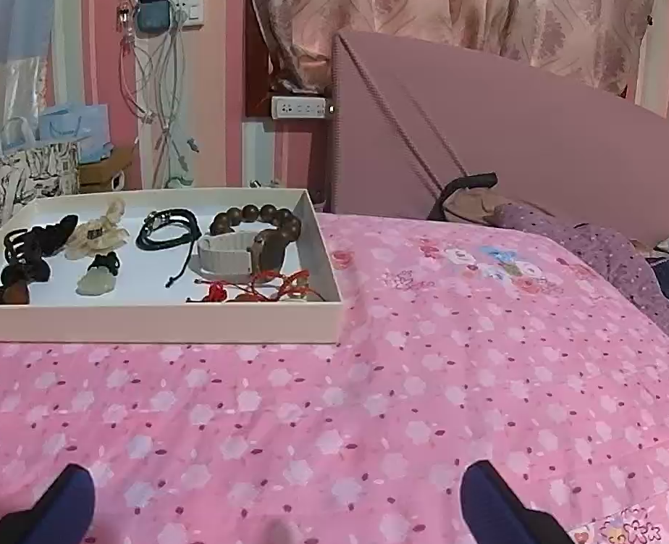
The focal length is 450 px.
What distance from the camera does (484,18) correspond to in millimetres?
1103

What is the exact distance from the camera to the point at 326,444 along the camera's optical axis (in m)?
0.228

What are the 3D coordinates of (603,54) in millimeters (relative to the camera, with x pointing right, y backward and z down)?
(964, -1229, -791)

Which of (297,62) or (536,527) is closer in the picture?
(536,527)

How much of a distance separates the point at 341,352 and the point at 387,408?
60 mm

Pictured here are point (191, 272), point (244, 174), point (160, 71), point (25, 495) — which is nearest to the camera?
point (25, 495)

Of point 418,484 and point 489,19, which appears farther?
point 489,19

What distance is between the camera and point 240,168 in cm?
121.4

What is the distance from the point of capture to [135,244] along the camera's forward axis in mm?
416

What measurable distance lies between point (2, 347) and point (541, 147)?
4.556 ft

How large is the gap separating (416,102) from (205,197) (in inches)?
32.47

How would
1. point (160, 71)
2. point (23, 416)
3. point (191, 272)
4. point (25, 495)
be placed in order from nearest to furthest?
point (25, 495) < point (23, 416) < point (191, 272) < point (160, 71)

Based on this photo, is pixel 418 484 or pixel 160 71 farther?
pixel 160 71

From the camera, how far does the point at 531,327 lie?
34.3cm

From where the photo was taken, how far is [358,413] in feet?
0.819

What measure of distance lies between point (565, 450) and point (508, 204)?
916mm

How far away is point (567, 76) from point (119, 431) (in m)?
1.588

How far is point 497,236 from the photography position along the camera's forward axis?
21.05 inches

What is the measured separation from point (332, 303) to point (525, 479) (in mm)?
165

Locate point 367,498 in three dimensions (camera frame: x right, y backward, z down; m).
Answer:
(0.019, -0.199, 0.109)

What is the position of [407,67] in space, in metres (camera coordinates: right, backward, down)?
(0.205, -1.093, -0.546)

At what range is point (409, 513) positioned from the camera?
0.191 meters

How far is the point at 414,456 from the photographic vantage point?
0.225m
